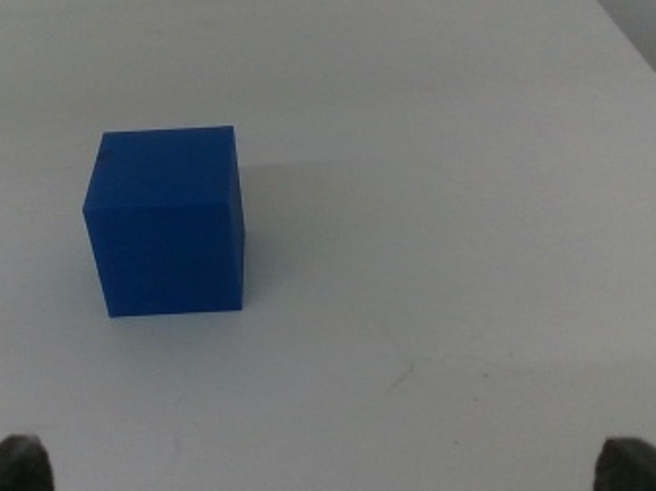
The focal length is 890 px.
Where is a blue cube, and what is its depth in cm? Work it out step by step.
Location: (165, 226)
Opposite edges: (159, 129), (168, 312)
Apparent size = √((168 − 159)² + (312 − 129)²) = 183 px
Real size ≈ 6.9 cm
Depth = focal length × real size ÷ apparent size = 890 × 6.9 ÷ 183 = 33.6 cm
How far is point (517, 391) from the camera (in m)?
0.293
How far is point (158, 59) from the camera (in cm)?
50.5
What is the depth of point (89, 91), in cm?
48.0
